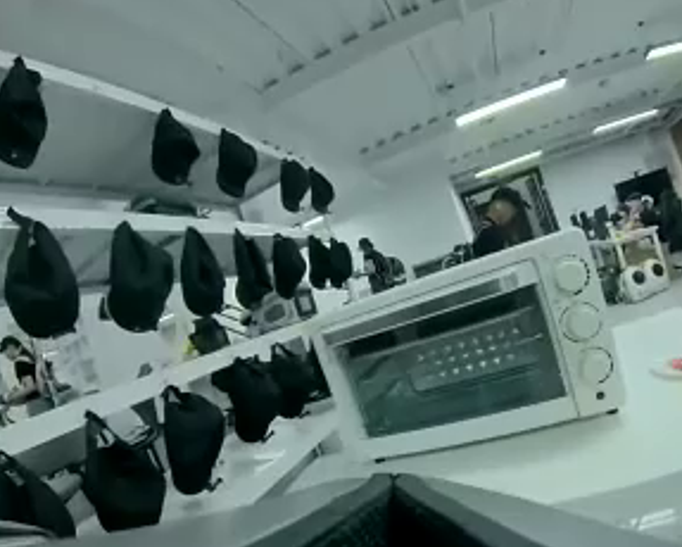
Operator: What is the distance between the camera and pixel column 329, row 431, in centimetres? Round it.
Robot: 130 centimetres.
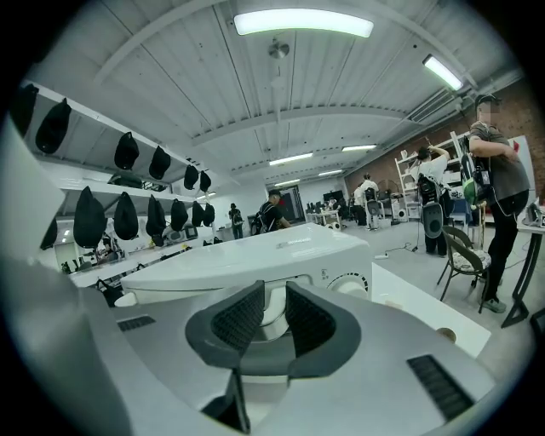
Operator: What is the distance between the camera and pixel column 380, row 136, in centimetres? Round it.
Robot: 308 centimetres.
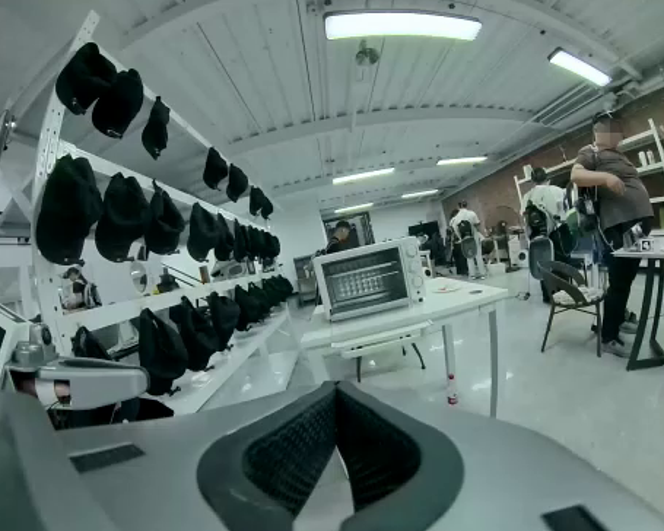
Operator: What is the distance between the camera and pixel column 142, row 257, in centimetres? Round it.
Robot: 122 centimetres.
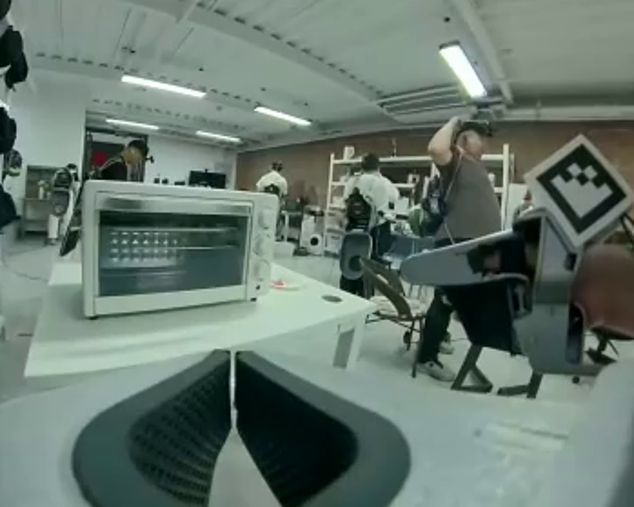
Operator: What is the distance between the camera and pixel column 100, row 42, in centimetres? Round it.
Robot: 208 centimetres.
